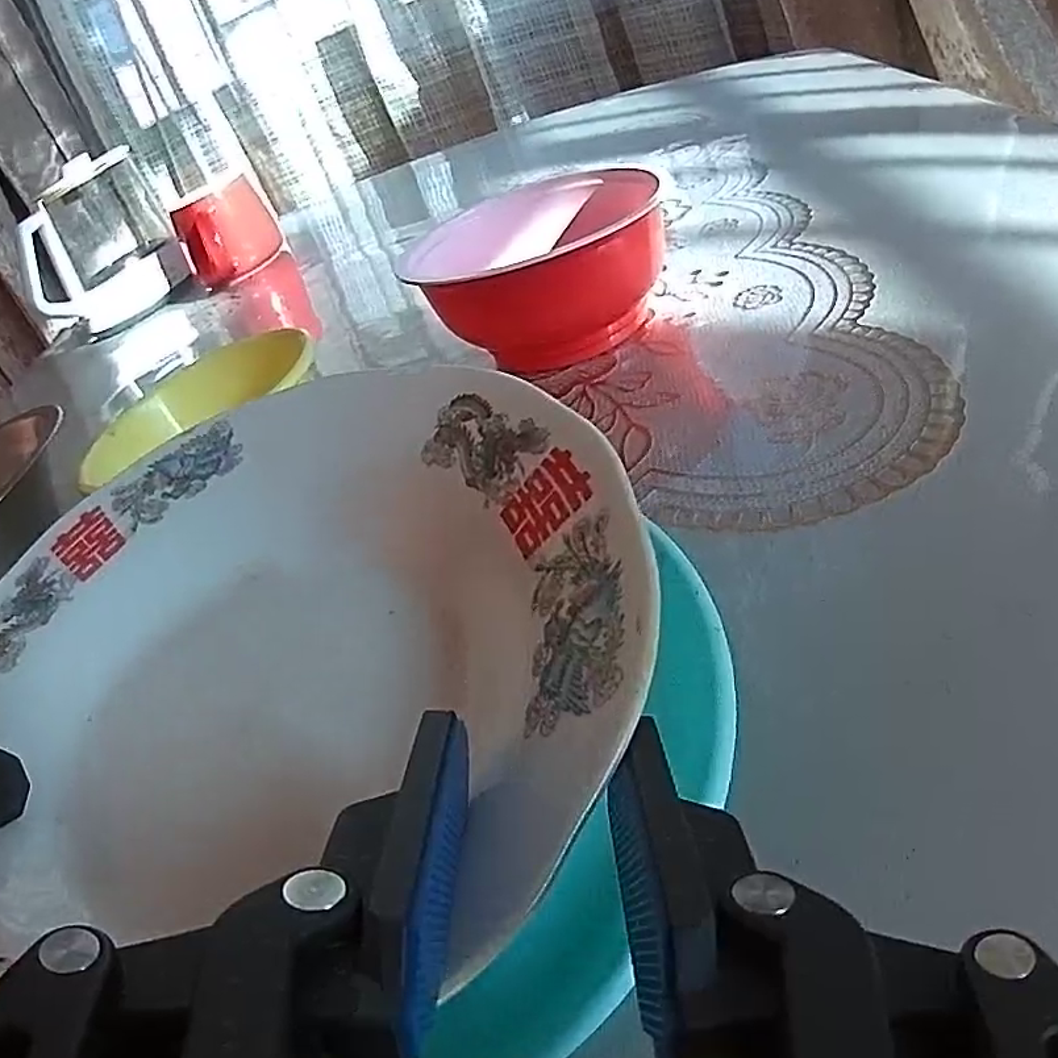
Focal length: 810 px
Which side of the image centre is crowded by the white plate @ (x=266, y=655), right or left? Left.
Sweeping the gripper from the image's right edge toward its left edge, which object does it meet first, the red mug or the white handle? The red mug.
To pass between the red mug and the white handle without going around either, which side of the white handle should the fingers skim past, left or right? Right.
